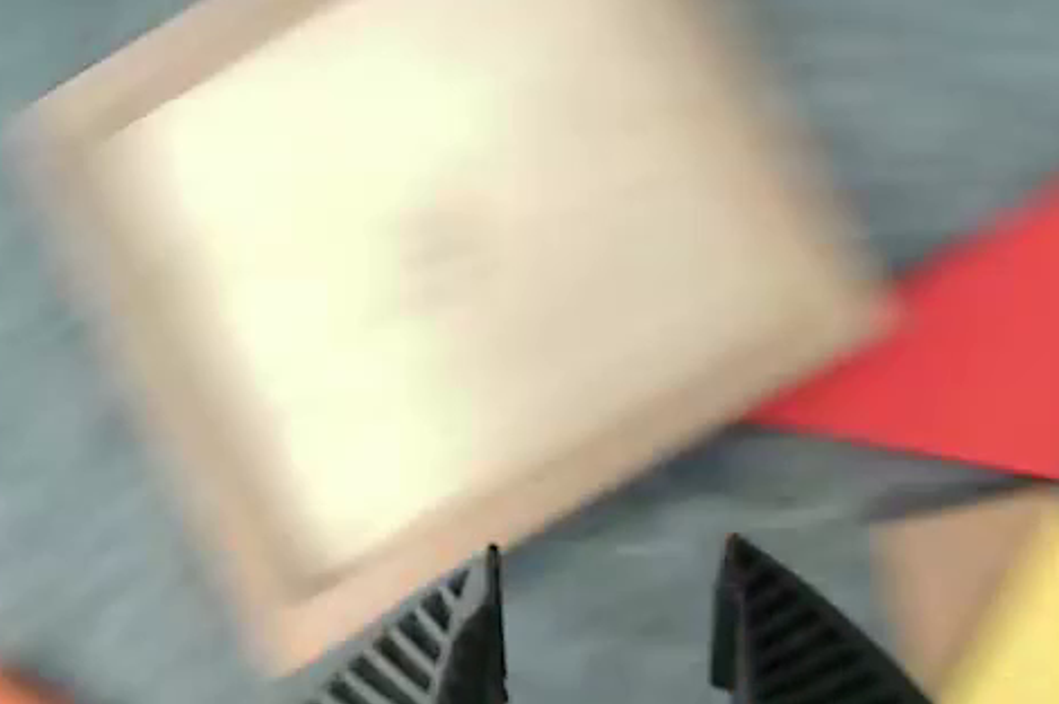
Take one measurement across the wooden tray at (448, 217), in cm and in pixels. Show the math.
Actual size ≈ 13.5 cm
Edges: (141, 391), (742, 54)
Size in the image = sqrt((742 - 141)^2 + (391 - 54)^2) = 689 px
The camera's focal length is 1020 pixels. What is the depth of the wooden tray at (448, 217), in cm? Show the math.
Depth = focal length * actual size / size in the image = 1020 * 13.5 / 689 = 20.0 cm
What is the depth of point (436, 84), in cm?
20.1
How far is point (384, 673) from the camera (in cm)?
10.2
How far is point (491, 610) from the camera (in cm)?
11.6
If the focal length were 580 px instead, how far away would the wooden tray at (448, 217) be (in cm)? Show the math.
Depth = focal length * actual size / size in the image = 580 * 13.5 / 689 = 11.4 cm
